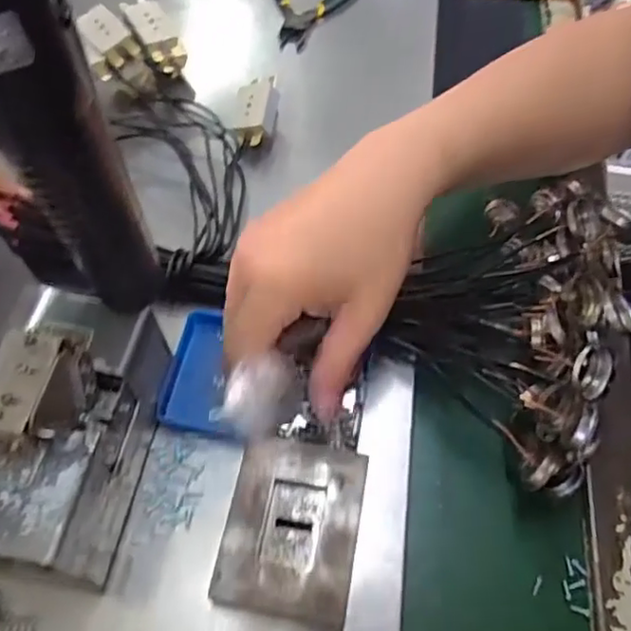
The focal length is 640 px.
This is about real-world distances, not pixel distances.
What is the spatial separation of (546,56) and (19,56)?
0.332 meters

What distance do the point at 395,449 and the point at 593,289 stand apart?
141 millimetres

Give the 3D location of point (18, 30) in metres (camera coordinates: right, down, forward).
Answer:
(-0.076, -0.073, 0.162)

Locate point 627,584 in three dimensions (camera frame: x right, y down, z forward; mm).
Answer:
(168, 144, 352)

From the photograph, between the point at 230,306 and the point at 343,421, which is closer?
the point at 230,306

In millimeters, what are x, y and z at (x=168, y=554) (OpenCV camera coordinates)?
(-76, 124, 348)

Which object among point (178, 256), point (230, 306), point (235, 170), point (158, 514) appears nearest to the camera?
point (230, 306)

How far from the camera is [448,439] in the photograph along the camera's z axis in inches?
15.04

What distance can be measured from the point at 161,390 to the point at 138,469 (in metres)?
0.044

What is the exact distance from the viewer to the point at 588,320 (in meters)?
0.326

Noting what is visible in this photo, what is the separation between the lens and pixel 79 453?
0.941 feet

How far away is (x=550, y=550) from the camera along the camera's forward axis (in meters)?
0.366

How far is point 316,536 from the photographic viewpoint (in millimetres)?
322

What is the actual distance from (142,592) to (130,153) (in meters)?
0.326

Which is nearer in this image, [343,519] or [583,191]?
[343,519]

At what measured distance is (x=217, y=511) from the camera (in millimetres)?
355

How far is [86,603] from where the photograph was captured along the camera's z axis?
1.103 ft

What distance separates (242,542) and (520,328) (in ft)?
0.627

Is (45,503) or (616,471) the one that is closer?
(45,503)

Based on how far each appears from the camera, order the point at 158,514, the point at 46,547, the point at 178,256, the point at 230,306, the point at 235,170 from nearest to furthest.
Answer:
the point at 46,547 → the point at 230,306 → the point at 158,514 → the point at 178,256 → the point at 235,170

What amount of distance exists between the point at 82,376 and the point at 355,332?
12.8cm

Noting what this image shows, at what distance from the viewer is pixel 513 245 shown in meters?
0.418

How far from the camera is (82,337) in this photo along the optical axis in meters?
0.313
